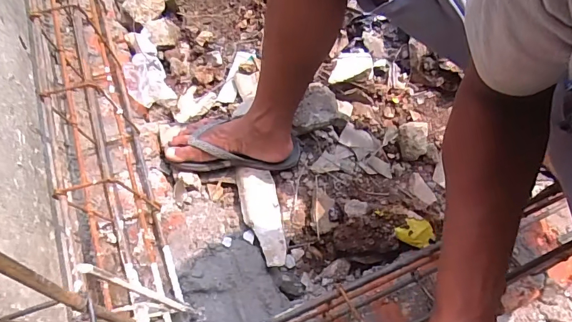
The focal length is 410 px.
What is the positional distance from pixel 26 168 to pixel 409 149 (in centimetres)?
69.0

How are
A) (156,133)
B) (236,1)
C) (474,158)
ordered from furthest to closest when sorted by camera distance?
(236,1) > (156,133) > (474,158)

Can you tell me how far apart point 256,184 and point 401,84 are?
39.3cm

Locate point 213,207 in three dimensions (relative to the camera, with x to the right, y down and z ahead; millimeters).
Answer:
(-143, 91, 809)

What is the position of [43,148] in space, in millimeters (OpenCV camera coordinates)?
(-414, -21, 703)

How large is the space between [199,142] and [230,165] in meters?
0.077

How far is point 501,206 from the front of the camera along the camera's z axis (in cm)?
39.0

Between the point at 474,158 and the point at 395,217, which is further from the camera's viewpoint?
the point at 395,217

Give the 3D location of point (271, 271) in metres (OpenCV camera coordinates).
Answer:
(-0.026, 0.197, 0.736)

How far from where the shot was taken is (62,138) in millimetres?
811

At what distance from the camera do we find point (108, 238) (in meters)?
0.725

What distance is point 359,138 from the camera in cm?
87.2

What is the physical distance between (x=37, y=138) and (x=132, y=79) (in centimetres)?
24.2

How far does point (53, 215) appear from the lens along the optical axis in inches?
25.39

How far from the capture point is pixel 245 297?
693 millimetres

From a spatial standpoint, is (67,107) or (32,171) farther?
(67,107)

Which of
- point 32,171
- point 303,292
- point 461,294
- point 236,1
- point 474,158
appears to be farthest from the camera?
point 236,1

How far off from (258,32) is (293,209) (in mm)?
415

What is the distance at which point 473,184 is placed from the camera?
0.401 meters

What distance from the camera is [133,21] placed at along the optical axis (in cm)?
101.8

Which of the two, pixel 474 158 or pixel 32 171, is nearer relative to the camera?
pixel 474 158

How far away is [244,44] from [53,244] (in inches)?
22.09

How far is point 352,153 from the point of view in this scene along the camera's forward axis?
868mm
